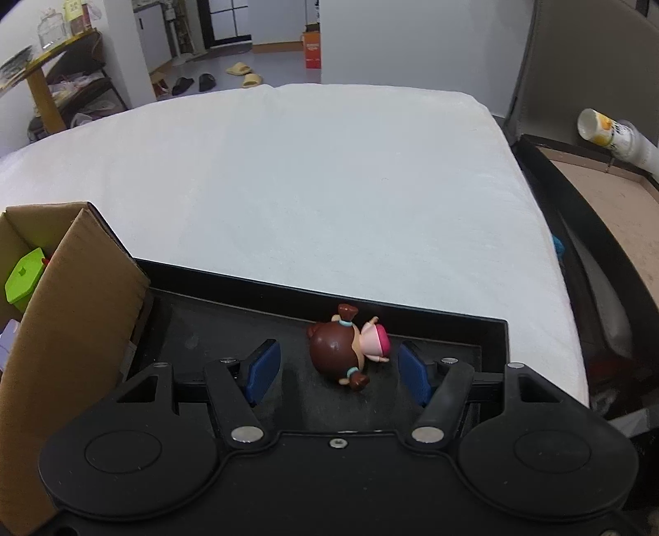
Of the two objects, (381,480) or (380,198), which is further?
(380,198)

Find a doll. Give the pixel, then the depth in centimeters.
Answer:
[346,346], 15.2 centimeters

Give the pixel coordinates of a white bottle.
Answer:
[609, 136]

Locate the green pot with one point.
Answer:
(24, 276)

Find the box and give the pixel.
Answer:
[61,309]

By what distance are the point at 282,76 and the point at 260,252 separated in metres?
1.848

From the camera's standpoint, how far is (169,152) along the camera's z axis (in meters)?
0.328

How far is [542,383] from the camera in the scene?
0.232 ft

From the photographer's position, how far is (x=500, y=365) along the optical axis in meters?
0.143

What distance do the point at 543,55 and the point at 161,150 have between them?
623 millimetres

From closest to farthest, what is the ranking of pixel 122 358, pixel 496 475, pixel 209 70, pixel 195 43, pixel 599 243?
pixel 496 475
pixel 122 358
pixel 599 243
pixel 209 70
pixel 195 43

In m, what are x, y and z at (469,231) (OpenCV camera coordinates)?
(0.107, -0.035, 0.234)

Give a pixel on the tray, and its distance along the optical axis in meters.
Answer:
(412, 317), 0.163 meters

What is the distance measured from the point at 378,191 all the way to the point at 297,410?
190mm

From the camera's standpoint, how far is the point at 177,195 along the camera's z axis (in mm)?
275

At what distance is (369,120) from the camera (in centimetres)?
34.2

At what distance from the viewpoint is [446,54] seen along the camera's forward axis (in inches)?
40.45

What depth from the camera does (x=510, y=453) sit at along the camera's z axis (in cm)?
4.6

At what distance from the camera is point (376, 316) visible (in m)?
0.165

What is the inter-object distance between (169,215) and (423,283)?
23.5 centimetres

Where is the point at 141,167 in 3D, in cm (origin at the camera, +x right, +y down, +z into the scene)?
(-25.0, -13.6, 31.6)

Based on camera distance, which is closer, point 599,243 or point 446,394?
point 446,394
